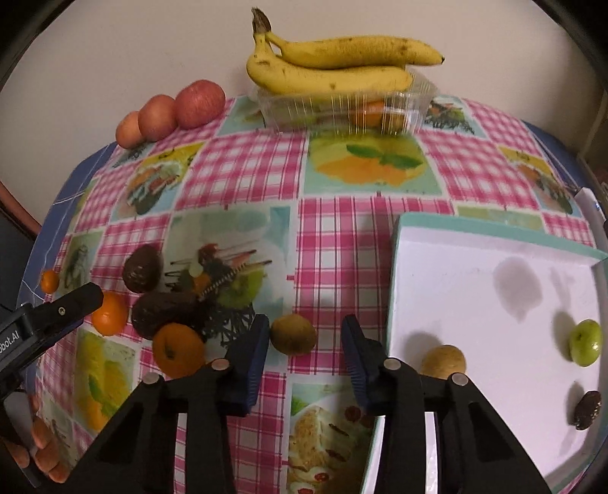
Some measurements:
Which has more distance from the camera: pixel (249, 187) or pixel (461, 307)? pixel (249, 187)
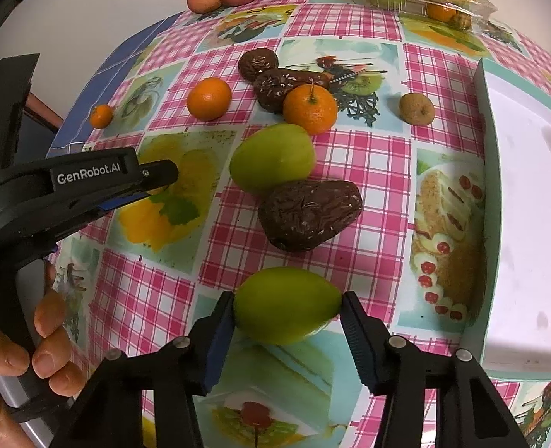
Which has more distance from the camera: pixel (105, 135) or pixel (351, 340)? pixel (105, 135)
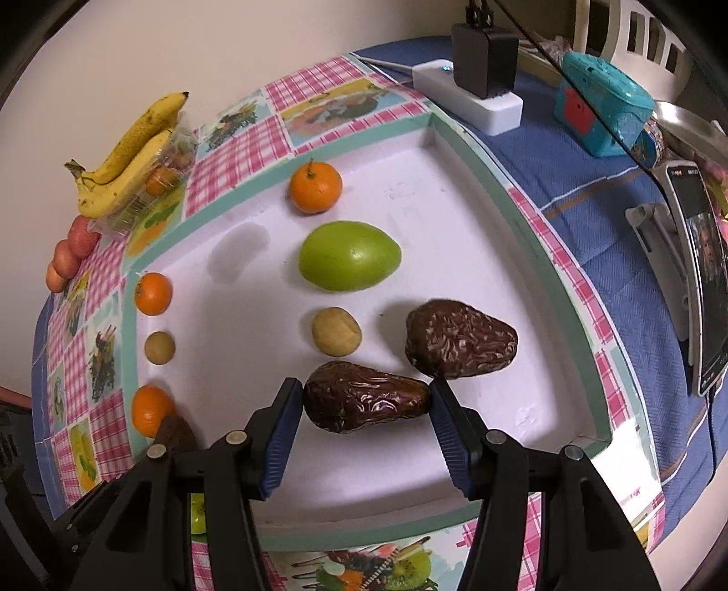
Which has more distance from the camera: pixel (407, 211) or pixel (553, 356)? pixel (407, 211)
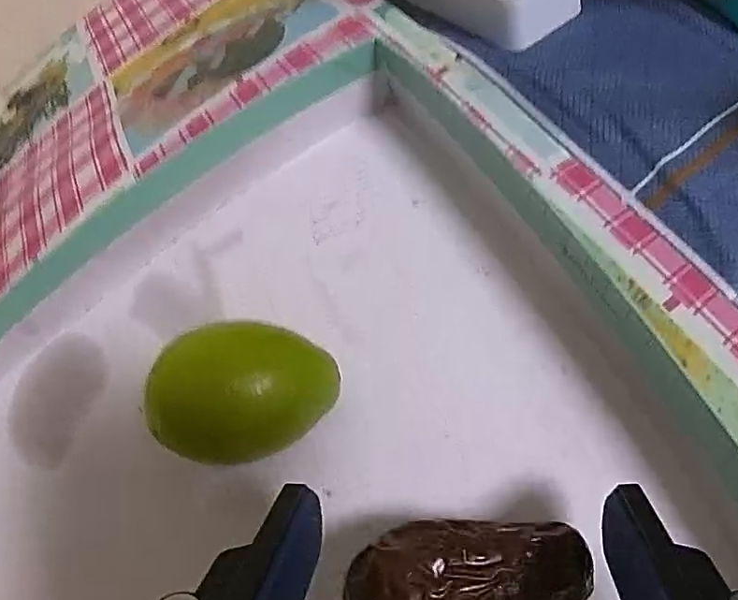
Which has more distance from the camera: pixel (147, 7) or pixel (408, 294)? pixel (147, 7)
